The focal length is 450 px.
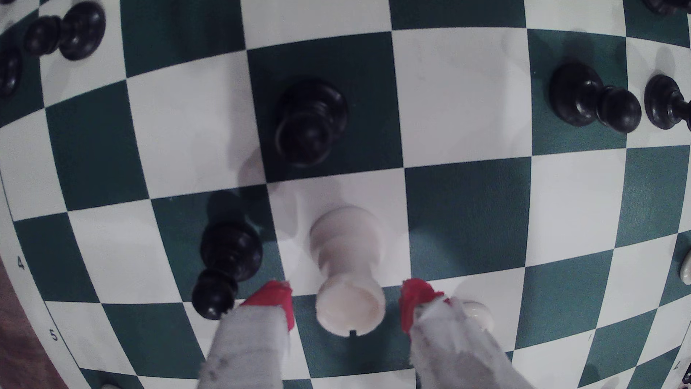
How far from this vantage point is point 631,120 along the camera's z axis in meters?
0.085

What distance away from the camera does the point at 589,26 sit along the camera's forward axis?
104 millimetres

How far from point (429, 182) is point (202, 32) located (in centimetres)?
7.5

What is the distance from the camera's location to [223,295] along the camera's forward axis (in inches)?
4.07

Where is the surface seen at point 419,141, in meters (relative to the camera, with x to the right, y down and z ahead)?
(0.020, -0.014, 0.117)

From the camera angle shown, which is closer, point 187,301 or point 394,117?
point 394,117

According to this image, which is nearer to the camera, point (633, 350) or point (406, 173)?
point (406, 173)

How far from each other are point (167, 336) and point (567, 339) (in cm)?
15.0

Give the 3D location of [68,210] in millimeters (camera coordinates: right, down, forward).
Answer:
(-95, 5, 124)

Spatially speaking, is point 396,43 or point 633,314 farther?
point 633,314

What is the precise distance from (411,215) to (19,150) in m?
0.139

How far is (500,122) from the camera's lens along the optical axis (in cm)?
11.5

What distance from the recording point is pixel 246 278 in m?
0.124

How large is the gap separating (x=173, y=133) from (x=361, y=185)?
0.179 ft

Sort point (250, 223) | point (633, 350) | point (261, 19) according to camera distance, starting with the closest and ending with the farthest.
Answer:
1. point (261, 19)
2. point (250, 223)
3. point (633, 350)

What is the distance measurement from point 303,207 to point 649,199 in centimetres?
11.8

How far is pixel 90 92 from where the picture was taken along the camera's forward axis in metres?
0.110

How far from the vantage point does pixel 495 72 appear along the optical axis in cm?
11.0

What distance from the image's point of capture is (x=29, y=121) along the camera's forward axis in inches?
4.40

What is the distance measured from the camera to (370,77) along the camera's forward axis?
4.38 inches

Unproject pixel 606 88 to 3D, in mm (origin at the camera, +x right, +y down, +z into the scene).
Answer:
(64, -27, 90)

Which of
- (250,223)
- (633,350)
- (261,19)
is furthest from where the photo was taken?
(633,350)
